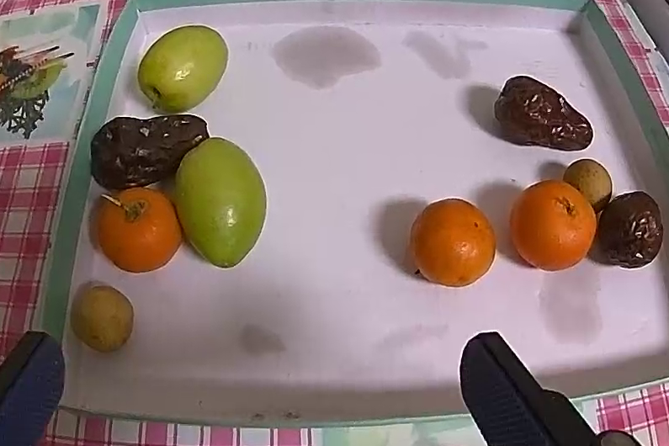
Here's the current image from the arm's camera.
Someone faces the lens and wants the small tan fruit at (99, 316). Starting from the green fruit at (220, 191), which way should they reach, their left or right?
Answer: Right.
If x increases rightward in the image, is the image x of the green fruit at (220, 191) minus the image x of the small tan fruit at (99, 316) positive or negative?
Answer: Positive.
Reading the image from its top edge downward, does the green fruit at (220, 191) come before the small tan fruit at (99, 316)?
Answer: Yes.
